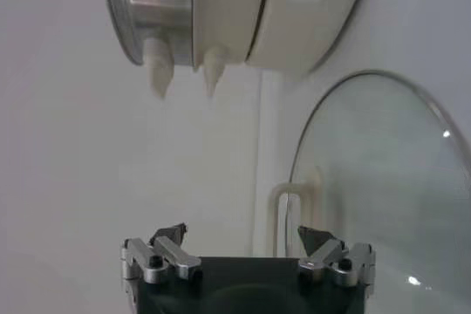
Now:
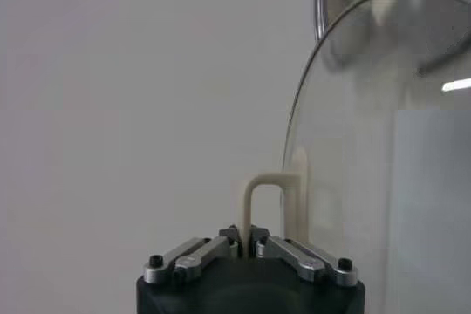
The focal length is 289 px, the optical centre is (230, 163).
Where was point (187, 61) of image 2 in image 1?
[66, 57]
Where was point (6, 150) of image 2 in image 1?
out of view
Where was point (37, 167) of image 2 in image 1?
out of view
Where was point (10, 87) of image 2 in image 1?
out of view
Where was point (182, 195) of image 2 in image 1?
[54, 184]
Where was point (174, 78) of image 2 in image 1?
[52, 71]
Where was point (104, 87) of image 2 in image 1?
out of view
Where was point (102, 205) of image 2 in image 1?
out of view
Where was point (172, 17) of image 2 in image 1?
[54, 14]
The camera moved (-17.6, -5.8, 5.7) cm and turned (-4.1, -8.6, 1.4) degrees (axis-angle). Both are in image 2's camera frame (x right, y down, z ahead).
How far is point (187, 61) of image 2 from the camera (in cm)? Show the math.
Match in image 1: (66, 57)
Lens distortion: small
Without the rotation = (66, 57) rotated by (4.1, 8.6, -1.4) degrees = (113, 45)
Shift in x = 113 - 187 = -74 px
Pixels from centre = 113 - 230 = -117 px
Depth = (focal length × move right - pixels from centre × move ahead) / shift = (289 × (-17.6) - (-117) × 5.7) / (-74) = (-5086.4 - (-666.9)) / (-74) = -4419.5 / (-74) = 59.7 cm
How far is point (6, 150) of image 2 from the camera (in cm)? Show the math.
Match in image 1: out of view, so can't triangulate
Depth ≈ 62.0 cm
